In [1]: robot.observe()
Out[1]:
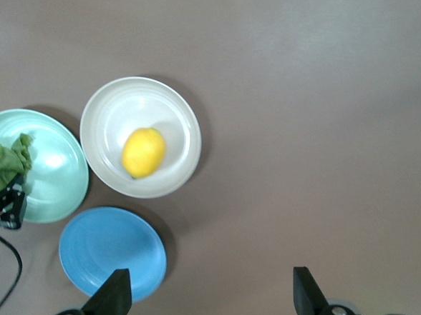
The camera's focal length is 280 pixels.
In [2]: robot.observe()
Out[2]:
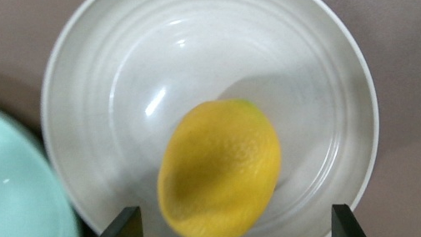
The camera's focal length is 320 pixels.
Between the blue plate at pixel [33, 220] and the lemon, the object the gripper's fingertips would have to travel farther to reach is the blue plate.
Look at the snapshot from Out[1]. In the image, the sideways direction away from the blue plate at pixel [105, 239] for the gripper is right.
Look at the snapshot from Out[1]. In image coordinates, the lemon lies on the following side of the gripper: left.
